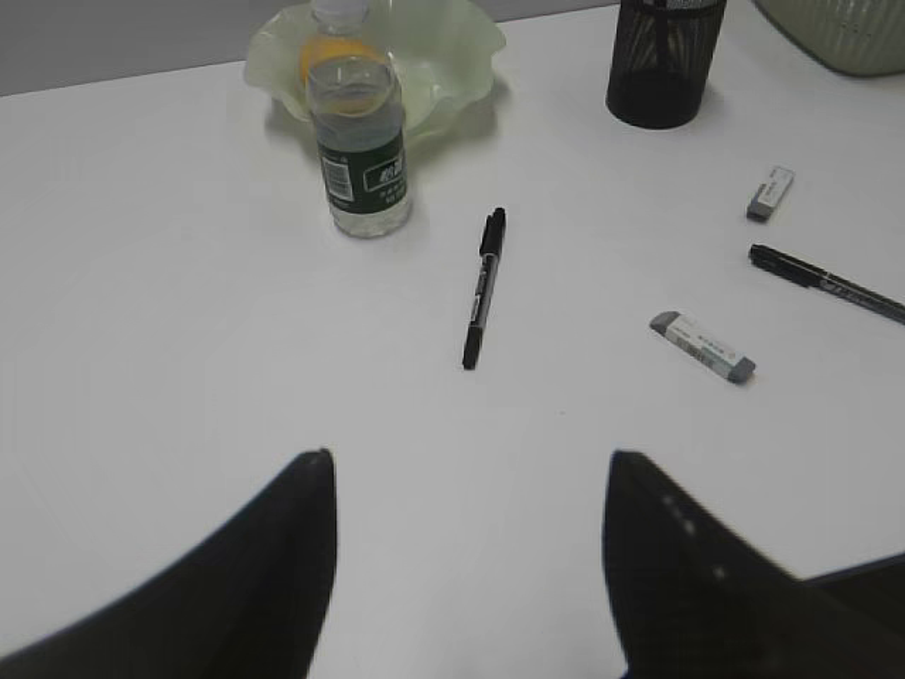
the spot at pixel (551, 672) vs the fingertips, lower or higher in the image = lower
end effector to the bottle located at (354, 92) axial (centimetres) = 34.5
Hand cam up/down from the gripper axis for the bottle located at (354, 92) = up
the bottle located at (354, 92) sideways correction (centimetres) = 6.5 left
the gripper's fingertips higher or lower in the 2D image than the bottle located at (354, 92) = lower
